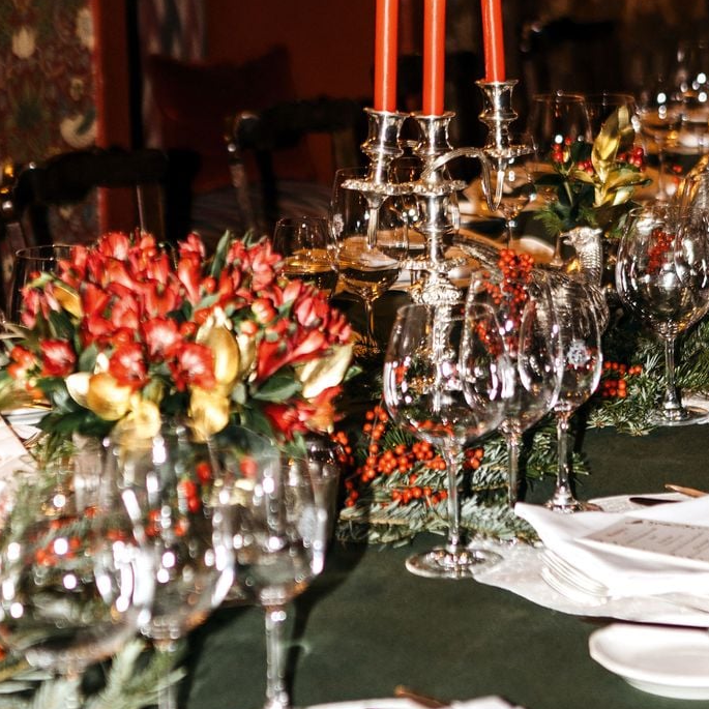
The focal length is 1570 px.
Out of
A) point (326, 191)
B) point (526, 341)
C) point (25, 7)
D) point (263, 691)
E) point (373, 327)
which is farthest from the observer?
point (326, 191)

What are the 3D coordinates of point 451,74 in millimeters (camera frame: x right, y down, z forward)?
(265, -765, 4278)

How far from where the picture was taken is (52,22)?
3.84 m

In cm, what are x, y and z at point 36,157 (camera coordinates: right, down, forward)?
(-79, -49, 387)

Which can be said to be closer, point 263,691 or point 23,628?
point 23,628

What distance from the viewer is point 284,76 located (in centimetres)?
479

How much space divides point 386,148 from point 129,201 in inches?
101

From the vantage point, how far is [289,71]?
15.9 feet

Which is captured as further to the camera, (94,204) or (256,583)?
(94,204)

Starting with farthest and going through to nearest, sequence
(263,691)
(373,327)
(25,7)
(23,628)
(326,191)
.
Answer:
(326,191) → (25,7) → (373,327) → (263,691) → (23,628)

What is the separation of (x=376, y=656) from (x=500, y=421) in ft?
0.85

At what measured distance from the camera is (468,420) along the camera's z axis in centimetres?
134

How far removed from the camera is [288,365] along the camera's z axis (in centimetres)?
129

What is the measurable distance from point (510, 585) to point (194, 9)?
3.55 metres

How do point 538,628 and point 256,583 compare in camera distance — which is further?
point 538,628

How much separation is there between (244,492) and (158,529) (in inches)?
2.8

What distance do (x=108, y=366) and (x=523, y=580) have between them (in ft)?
1.31

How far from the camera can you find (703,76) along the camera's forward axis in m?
3.68

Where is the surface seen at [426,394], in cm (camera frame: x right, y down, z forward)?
(6, 3, 134)

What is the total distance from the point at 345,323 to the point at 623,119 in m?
0.82

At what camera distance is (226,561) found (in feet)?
3.27

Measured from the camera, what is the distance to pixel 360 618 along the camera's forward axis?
127 centimetres

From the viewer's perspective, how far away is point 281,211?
4097 millimetres
